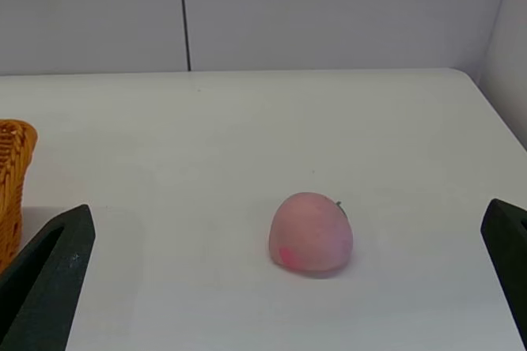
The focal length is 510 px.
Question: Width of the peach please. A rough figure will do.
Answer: 6 cm

